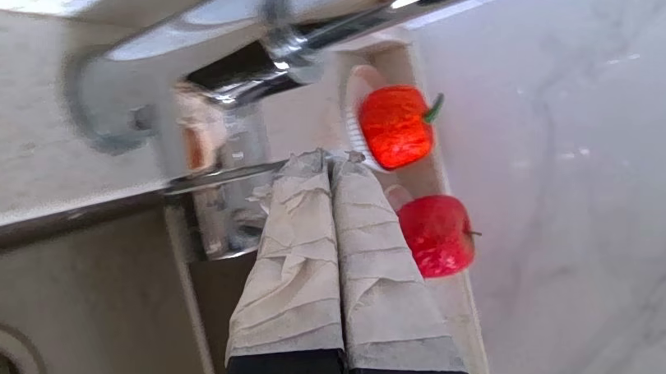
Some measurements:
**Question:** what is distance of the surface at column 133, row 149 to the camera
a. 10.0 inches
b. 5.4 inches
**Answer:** a

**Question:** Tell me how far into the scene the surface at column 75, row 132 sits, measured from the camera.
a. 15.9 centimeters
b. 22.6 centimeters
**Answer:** b

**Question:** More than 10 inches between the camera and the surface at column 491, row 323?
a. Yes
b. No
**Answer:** a

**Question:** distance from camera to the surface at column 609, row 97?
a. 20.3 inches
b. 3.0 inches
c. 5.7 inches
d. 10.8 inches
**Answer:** a

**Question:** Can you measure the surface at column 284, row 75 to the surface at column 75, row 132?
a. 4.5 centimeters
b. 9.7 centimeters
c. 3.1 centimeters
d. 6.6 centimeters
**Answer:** b

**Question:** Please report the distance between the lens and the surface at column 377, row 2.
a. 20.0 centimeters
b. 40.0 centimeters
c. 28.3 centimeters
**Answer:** a

